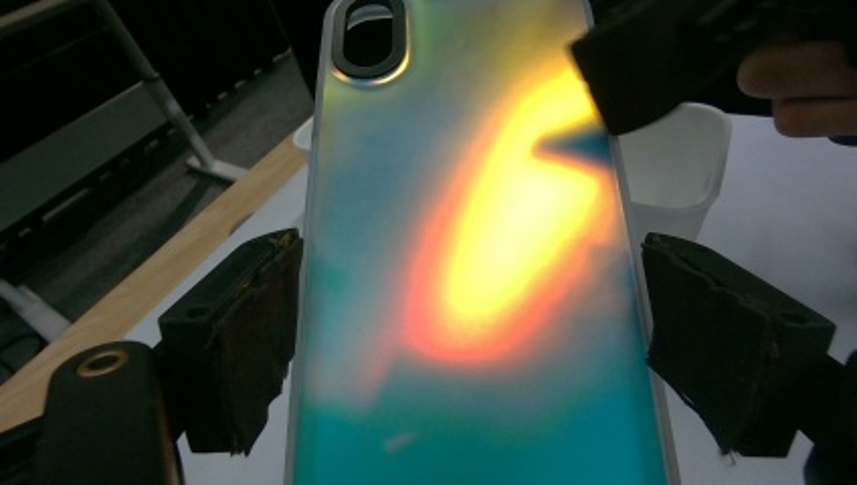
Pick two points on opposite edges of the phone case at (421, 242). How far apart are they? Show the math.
True span ≈ 6.8 cm
Edges: (308, 242), (627, 242)
Span in pixels = 627 - 308 = 319 px
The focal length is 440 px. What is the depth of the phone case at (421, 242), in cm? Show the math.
Distance from the camera = focal length × true span / span in pixels = 440 × 6.8 / 319 = 9.4 cm
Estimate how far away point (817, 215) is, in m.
0.30
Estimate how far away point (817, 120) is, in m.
0.15
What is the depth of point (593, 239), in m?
0.09
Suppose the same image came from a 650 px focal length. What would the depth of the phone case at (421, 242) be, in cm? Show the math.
Distance from the camera = focal length × true span / span in pixels = 650 × 6.8 / 319 = 13.9 cm
